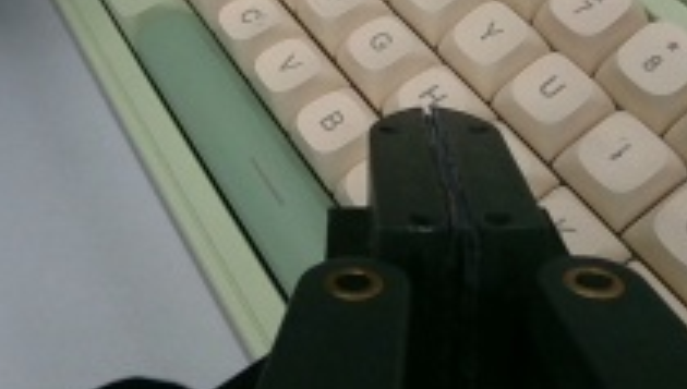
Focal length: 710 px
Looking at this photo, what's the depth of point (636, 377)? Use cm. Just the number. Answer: 6
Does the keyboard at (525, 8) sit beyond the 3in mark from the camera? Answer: yes
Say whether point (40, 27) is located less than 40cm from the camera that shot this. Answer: yes
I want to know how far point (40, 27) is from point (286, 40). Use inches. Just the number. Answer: 4
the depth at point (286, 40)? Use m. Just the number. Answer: 0.16
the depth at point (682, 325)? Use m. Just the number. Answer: 0.06
